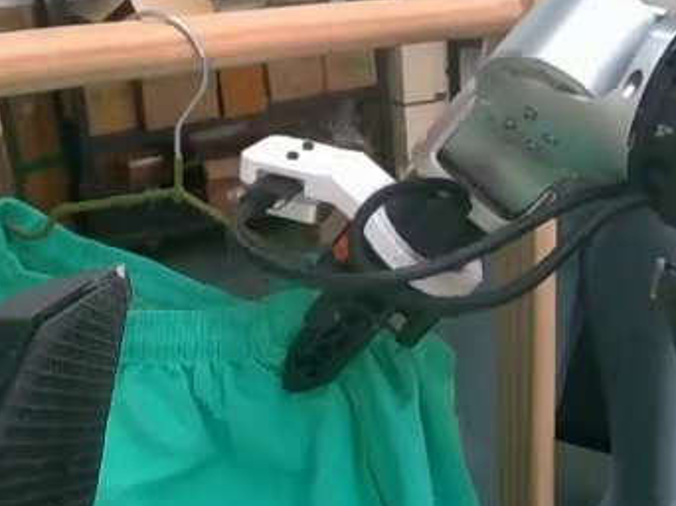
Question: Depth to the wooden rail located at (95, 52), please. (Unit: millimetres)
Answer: 325

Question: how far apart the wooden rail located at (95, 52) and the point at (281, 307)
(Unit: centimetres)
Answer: 13.4

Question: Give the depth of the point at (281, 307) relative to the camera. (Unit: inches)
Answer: 13.5

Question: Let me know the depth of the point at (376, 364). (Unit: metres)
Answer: 0.335

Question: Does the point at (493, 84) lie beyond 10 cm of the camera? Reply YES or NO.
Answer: YES

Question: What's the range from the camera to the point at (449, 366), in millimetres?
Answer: 342

